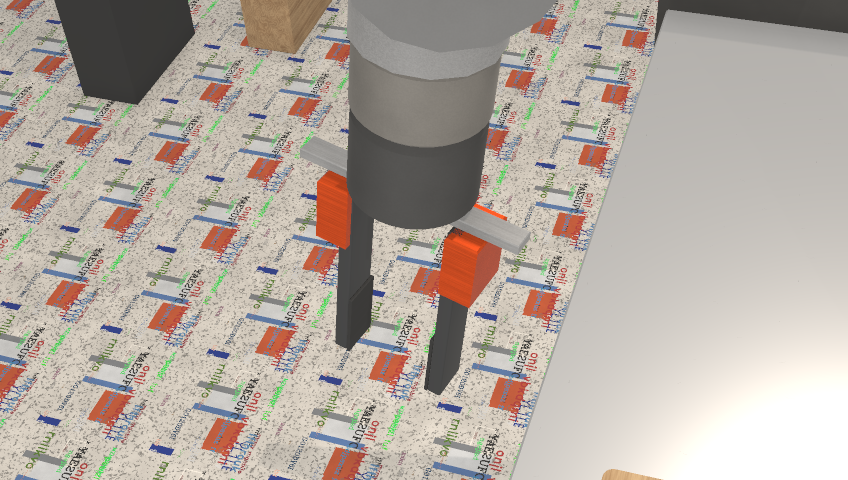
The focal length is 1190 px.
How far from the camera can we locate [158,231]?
247.2 centimetres

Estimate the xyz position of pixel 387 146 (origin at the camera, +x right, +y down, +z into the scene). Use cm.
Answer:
(-1.6, -4.1, 52.7)

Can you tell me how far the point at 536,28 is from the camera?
292.8 cm

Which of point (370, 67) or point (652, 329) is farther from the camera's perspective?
point (652, 329)

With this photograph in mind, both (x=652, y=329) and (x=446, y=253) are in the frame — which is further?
(x=652, y=329)

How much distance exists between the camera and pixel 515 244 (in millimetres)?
560

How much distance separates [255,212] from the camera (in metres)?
2.498

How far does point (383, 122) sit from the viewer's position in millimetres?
516

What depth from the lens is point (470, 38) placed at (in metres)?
0.460

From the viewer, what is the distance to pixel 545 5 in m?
0.454

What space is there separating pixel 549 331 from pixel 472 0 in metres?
1.800

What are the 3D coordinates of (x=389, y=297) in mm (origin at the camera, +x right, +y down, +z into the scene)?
(-67, 111, 2300)

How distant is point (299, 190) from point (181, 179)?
0.874 ft

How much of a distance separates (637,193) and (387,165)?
629mm

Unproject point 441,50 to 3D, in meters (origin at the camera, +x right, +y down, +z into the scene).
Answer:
(0.007, -0.073, 0.461)

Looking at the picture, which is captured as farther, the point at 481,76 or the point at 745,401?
the point at 745,401

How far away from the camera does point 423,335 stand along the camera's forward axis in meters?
2.226

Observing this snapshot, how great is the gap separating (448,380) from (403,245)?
1747mm

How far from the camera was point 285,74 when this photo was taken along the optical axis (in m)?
2.846

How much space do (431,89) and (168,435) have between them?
170.4cm

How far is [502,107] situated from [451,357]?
2104 millimetres

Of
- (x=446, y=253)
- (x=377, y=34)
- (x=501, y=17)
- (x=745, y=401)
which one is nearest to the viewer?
(x=501, y=17)

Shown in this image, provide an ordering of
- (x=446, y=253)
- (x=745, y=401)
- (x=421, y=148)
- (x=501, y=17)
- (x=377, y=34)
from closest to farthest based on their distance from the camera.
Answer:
(x=501, y=17) < (x=377, y=34) < (x=421, y=148) < (x=446, y=253) < (x=745, y=401)
